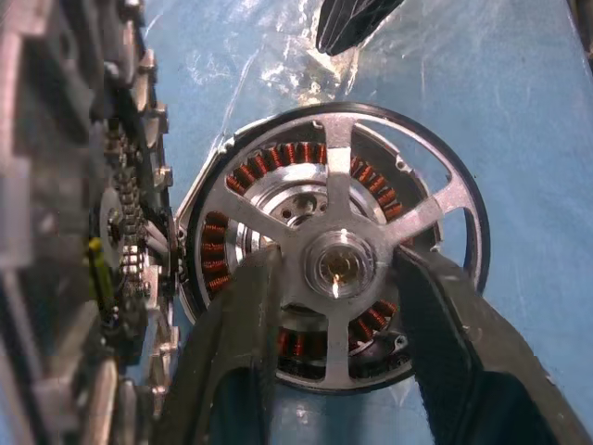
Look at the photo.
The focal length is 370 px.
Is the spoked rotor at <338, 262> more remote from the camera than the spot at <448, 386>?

yes

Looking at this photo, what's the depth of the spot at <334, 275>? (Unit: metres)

approx. 0.096 m

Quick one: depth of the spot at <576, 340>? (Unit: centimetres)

approx. 16.4 cm

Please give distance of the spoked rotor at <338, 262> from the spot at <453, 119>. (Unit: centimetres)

approx. 16.8 cm

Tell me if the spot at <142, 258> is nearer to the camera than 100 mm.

yes

